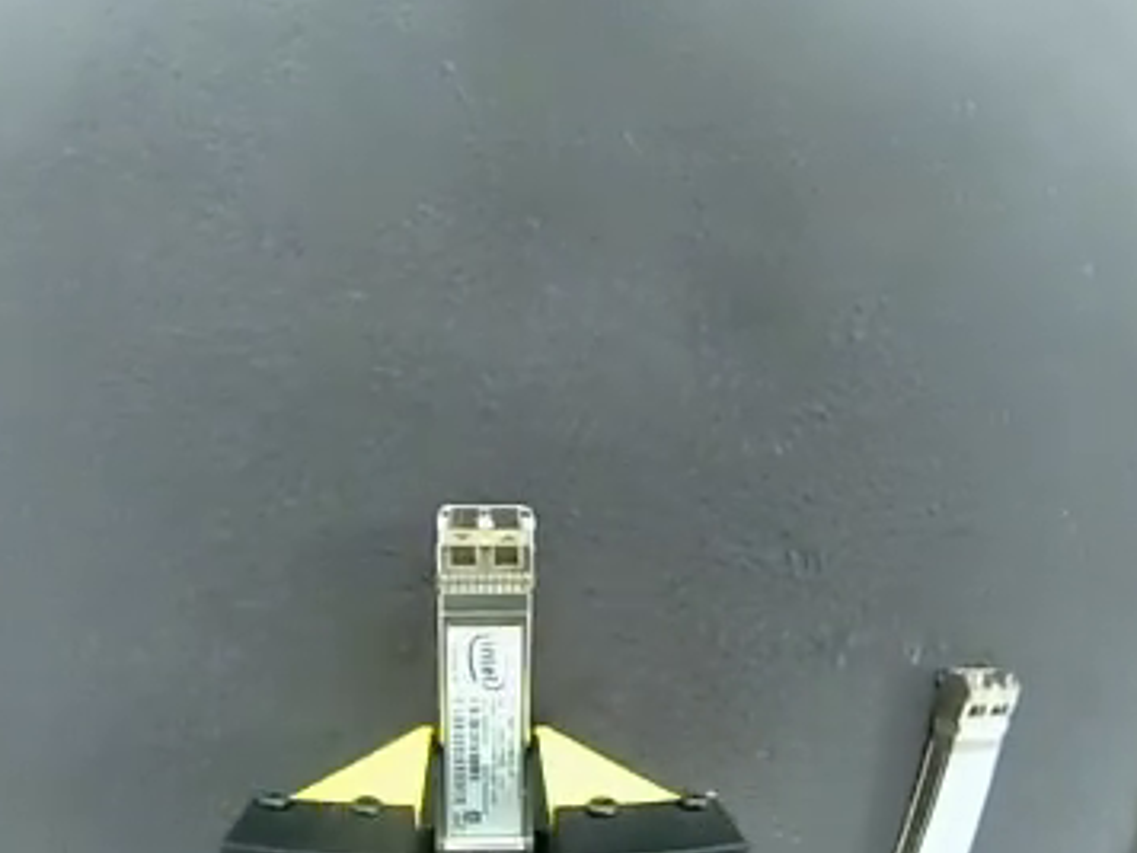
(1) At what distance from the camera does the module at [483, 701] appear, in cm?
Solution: I'd estimate 9.7 cm.
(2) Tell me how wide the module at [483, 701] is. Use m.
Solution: Best guess: 0.014 m.
